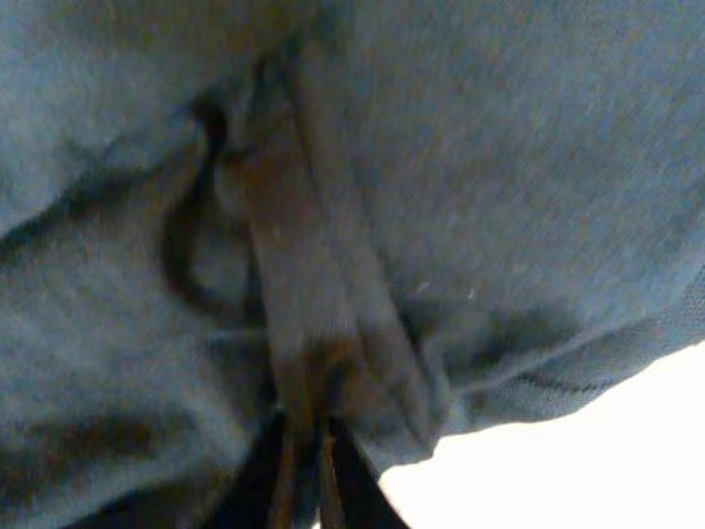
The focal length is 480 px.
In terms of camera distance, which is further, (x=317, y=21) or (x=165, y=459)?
(x=165, y=459)

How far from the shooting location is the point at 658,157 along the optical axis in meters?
0.08

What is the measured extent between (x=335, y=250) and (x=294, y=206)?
1.1 centimetres

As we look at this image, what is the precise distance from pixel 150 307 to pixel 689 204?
3.86 inches

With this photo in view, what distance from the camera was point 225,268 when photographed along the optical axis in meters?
0.09

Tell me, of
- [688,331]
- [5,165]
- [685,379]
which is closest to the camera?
[5,165]

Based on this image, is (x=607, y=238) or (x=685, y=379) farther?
(x=685, y=379)

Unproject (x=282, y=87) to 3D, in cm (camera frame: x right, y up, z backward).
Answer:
(-1.2, 3.0, -7.9)

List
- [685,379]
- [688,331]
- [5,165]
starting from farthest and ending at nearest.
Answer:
[685,379], [688,331], [5,165]

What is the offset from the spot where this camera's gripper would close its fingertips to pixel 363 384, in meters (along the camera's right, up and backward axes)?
(0.012, 0.010, -0.003)

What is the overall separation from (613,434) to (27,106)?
0.487ft

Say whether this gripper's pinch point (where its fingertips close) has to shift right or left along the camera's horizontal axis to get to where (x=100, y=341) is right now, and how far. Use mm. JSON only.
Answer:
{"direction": "left", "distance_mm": 40}

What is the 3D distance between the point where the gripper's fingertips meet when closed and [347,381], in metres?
0.01

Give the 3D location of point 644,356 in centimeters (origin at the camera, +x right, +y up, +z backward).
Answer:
(6.0, -1.9, -10.4)

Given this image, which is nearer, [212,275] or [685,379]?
[212,275]

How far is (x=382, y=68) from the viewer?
7.8cm

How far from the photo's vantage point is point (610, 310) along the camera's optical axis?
3.74 inches

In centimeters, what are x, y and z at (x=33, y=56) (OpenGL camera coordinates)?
(-4.8, 3.1, -6.7)

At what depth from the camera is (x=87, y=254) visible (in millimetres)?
79

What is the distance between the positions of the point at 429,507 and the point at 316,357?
0.232 feet

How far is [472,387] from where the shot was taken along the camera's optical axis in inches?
4.11

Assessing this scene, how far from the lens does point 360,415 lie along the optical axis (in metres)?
0.10

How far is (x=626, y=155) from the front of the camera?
8.4 cm

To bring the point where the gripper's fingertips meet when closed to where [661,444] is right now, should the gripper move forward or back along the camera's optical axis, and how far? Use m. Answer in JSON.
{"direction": "forward", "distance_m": 0.035}

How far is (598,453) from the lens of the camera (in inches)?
5.12

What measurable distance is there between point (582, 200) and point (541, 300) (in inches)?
0.78
